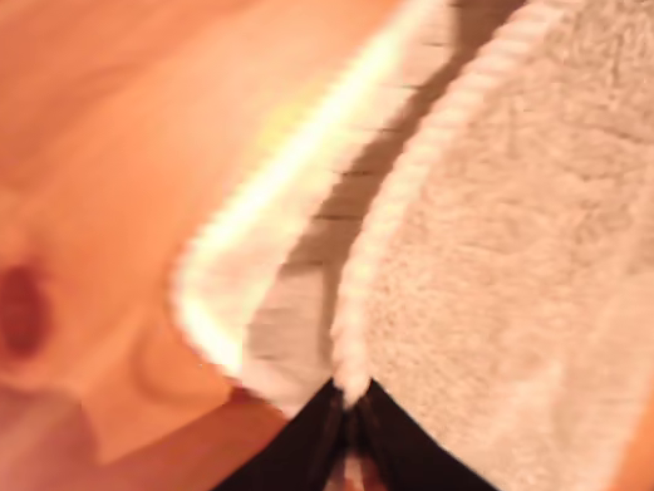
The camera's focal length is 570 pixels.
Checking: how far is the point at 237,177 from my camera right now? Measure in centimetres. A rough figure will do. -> Depth: 19 centimeters.
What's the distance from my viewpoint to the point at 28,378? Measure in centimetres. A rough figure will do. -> Depth: 17 centimeters.
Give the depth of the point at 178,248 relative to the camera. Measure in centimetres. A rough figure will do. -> 18 centimeters.
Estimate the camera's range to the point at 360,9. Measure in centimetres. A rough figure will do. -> About 20 centimeters from the camera.
